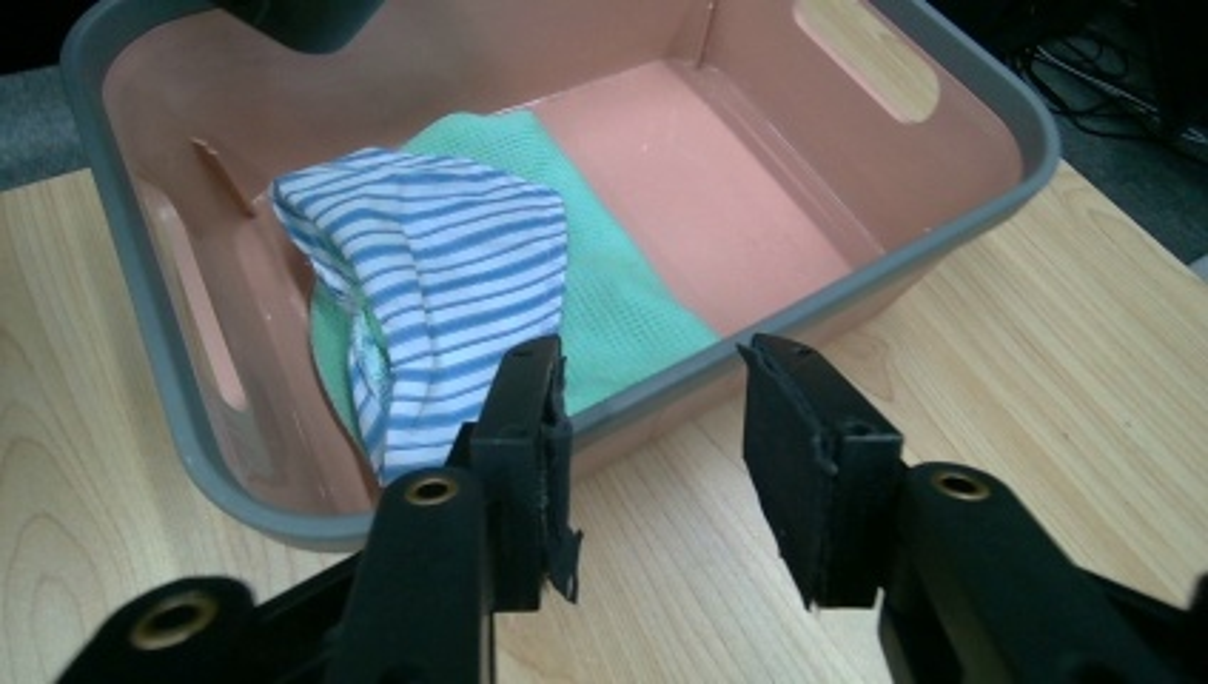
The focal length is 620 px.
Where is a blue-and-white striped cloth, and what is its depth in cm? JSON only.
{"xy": [428, 235], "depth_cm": 22.8}
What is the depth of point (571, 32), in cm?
28.2
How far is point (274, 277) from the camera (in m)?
0.245
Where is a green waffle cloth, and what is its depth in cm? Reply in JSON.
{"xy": [631, 332], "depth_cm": 22.0}
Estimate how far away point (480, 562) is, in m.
0.058
